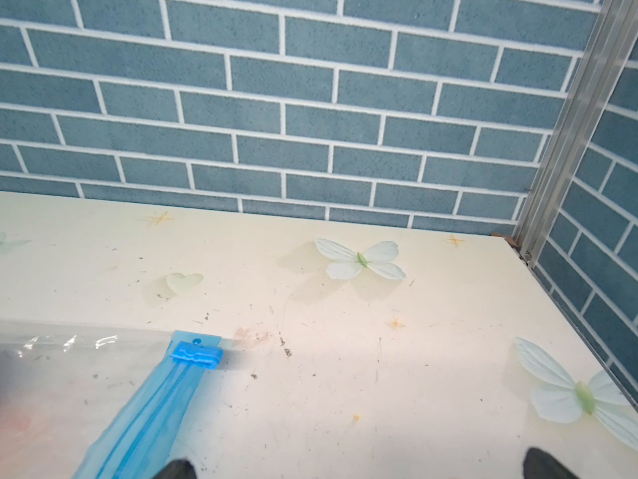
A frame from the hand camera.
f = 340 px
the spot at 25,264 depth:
35.0 centimetres
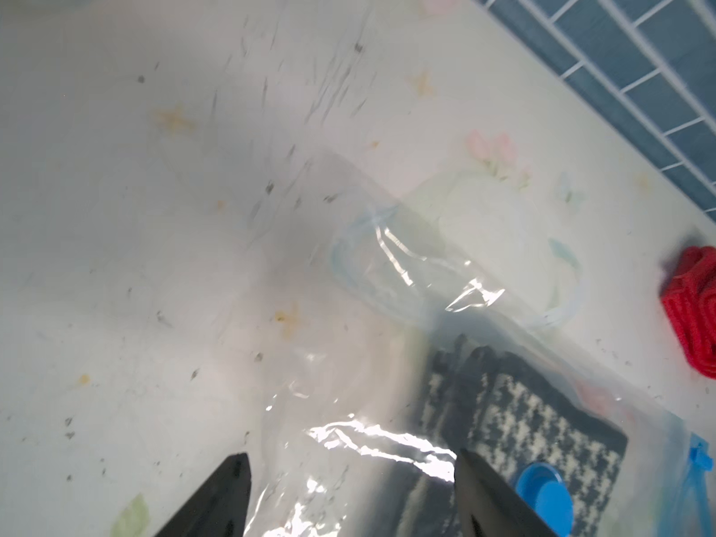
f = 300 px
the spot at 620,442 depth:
27.1 centimetres
